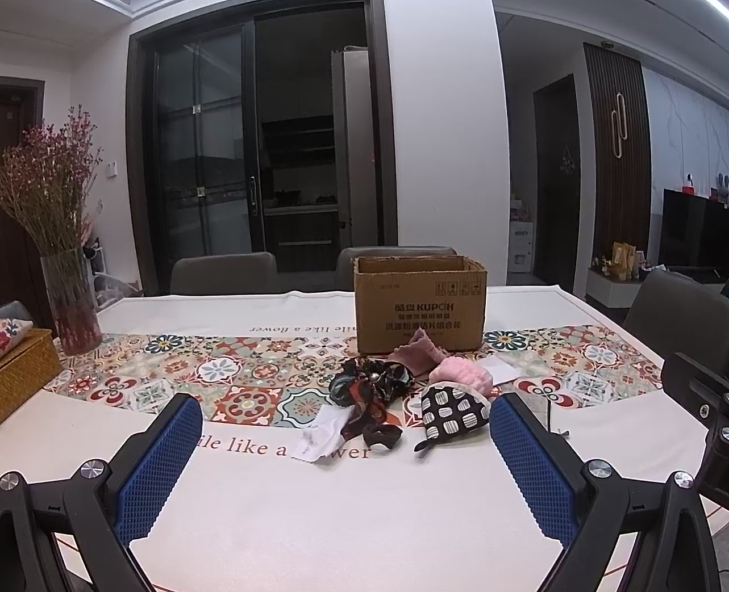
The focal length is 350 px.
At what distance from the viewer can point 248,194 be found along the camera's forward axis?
1.758 metres

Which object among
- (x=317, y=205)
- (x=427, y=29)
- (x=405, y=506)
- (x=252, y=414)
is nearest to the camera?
(x=405, y=506)

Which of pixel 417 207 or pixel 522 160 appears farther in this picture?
pixel 522 160

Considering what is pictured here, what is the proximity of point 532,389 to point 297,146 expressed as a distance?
3696mm

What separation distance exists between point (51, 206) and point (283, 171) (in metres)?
3.531

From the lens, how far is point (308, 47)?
8.186ft

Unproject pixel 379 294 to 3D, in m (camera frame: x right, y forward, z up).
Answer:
(0.025, 0.584, 0.003)

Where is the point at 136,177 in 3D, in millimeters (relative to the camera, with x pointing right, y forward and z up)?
(-1355, 1676, 716)

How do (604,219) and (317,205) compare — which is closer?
(604,219)

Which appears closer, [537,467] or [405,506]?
[537,467]

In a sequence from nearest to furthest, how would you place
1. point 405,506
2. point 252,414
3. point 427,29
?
point 405,506
point 252,414
point 427,29

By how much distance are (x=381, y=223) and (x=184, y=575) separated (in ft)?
5.477

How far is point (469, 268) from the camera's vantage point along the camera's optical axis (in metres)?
0.680

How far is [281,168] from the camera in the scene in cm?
377.0

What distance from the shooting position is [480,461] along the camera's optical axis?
0.362 m

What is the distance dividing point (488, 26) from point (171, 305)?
192.1 centimetres

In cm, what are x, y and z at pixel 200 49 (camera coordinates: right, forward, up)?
(-93.3, 150.1, 145.1)

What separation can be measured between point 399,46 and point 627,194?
2194 millimetres

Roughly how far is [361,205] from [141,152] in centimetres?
138.4

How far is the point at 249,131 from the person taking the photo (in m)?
1.651

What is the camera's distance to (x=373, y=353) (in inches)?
24.40

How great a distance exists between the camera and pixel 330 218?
3594 millimetres

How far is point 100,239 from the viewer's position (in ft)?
5.780
